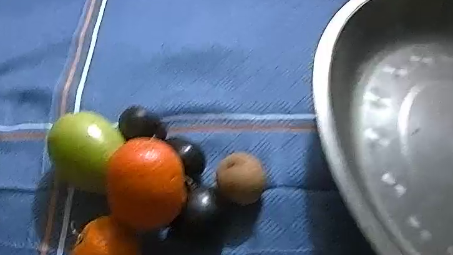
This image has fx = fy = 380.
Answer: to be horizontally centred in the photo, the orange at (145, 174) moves right.
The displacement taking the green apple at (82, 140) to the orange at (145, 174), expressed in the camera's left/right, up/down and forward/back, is 1.3 inches right, 0.6 inches down and 1.2 inches back.
